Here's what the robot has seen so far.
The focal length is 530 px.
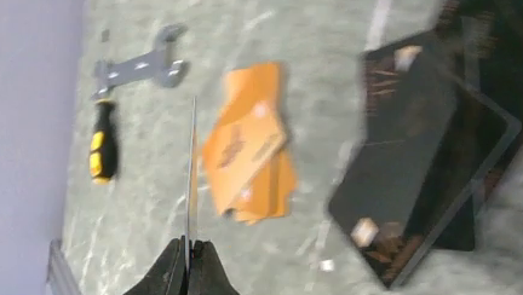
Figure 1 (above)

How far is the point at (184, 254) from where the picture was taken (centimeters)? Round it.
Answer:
around 13 centimetres
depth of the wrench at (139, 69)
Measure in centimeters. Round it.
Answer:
around 47 centimetres
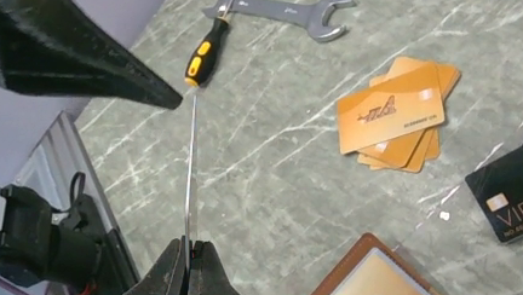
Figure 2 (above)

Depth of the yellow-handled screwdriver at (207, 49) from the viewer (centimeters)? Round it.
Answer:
around 59 centimetres
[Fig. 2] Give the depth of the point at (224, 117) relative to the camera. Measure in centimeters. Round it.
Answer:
around 56 centimetres
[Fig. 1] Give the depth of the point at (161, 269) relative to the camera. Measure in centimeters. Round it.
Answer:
around 11 centimetres
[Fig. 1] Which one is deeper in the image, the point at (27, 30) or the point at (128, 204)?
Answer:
the point at (27, 30)
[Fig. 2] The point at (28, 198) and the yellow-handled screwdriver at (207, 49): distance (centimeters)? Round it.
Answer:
around 25 centimetres
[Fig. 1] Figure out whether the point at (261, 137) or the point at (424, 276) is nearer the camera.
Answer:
the point at (424, 276)
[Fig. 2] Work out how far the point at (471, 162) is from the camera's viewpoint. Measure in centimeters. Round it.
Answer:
around 38 centimetres
